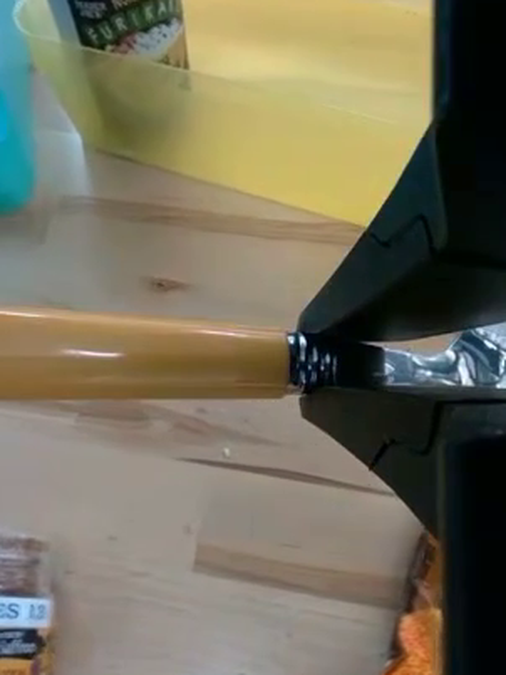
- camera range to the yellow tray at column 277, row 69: 34 cm
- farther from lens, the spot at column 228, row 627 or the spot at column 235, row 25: the spot at column 235, row 25
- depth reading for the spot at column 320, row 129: 26 cm
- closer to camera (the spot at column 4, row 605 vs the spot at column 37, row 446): the spot at column 4, row 605
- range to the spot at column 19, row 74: 29 cm
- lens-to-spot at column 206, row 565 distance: 21 cm
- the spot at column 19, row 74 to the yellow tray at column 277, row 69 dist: 14 cm
